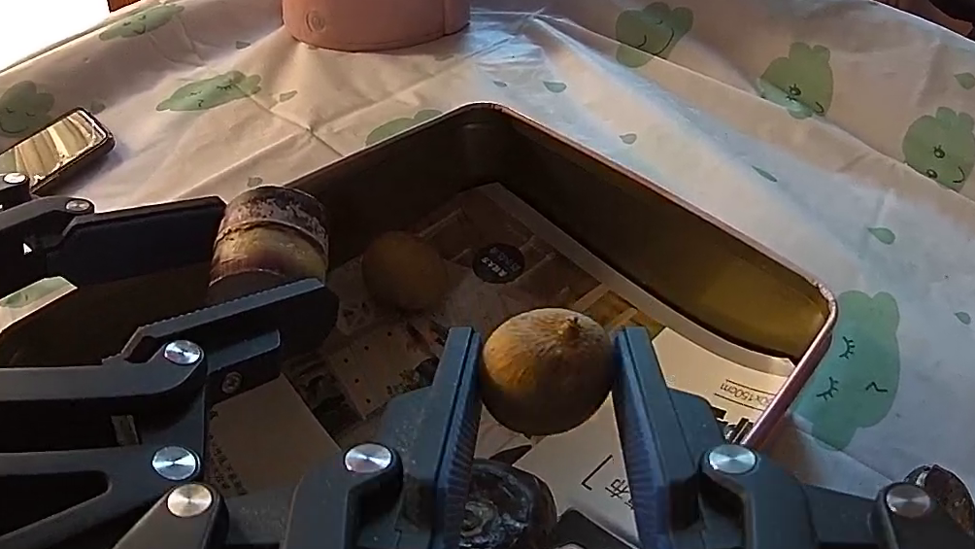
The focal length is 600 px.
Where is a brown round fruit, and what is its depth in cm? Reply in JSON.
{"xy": [548, 371], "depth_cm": 10.4}
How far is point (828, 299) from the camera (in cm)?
14.5
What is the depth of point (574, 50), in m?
0.35
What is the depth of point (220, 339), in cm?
10.6
